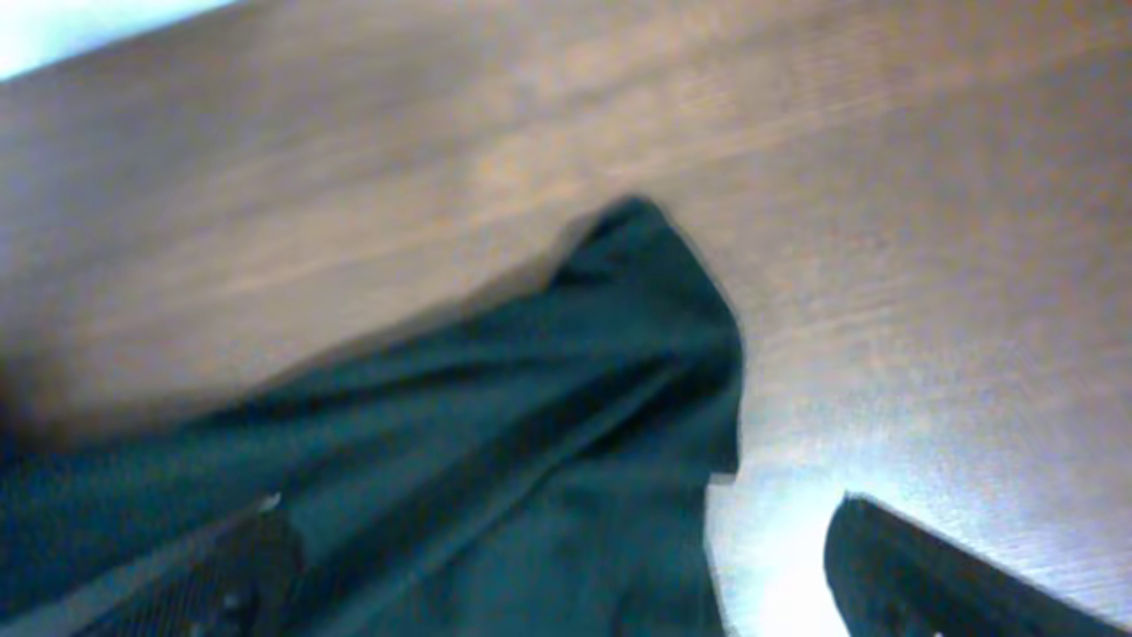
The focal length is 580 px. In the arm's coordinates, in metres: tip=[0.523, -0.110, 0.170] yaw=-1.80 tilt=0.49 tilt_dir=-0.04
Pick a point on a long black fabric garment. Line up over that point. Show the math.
Long black fabric garment: pixel (489, 459)
Going straight down, the gripper lands at: (599, 411)
Error right in the picture ≈ -0.053 m
Error up in the picture ≈ -0.025 m
Picture right, in the arm's axes = (cos(yaw), sin(yaw)) = (cos(-1.80), sin(-1.80)) = (-0.227, -0.974)
Picture up, in the arm's axes = (-sin(yaw), cos(yaw)) = (0.974, -0.227)
Move = error right × picture right + error up × picture up = -0.053 × (-0.227, -0.974) + (-0.025) × (0.974, -0.227) = (-0.012, 0.057) m
Target = tip + move = (0.523, -0.110) + (-0.012, 0.057) = (0.511, -0.053) m
Length of the move = √((-0.012)² + 0.057²) = 0.058 m
Lined up before the move (within 0.02 m)? 0.058 ≥ 0.02, so no
